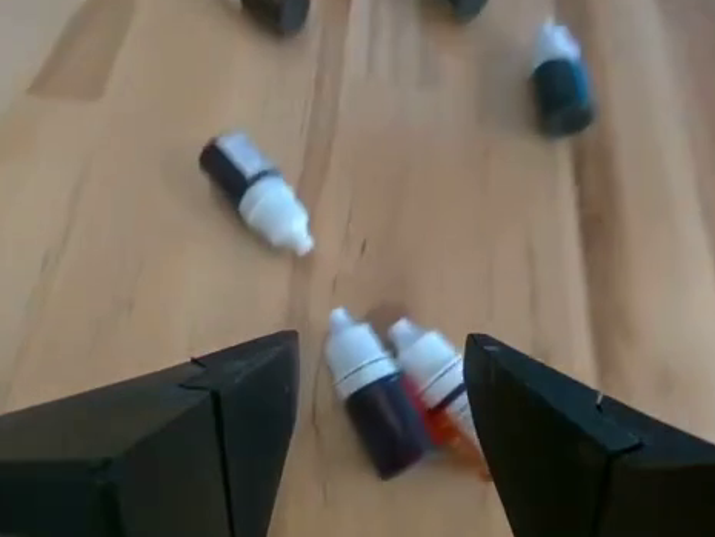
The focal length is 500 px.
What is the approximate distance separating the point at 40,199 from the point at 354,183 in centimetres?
11.1

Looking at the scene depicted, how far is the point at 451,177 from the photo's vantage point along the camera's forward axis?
0.178 meters

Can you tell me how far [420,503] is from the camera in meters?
0.135

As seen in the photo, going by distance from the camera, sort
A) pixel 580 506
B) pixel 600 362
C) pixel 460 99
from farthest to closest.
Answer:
pixel 460 99, pixel 600 362, pixel 580 506

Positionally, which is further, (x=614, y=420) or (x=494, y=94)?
(x=494, y=94)

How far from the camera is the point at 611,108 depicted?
19.3cm

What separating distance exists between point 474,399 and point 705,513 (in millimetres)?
54

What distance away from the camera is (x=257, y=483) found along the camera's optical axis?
0.072 m

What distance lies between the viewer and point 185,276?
160 mm

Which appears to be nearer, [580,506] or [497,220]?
[580,506]

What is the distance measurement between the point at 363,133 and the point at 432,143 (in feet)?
0.084

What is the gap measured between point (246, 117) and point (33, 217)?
0.083 meters

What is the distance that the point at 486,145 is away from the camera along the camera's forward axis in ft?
0.604

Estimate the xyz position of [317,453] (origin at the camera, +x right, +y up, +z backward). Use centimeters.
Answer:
(-1.1, -5.2, -13.9)

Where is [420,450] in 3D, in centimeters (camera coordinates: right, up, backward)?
(1.6, -4.7, -13.0)

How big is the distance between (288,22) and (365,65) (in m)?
0.037

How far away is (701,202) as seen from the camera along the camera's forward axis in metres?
0.176

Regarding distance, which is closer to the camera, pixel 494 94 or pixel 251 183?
pixel 251 183

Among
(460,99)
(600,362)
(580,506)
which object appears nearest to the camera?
(580,506)

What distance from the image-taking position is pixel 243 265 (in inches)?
6.39

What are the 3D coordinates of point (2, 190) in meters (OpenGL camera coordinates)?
(-0.126, 0.028, -0.172)

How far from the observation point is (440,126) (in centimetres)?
18.7

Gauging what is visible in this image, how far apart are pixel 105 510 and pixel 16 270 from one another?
156mm
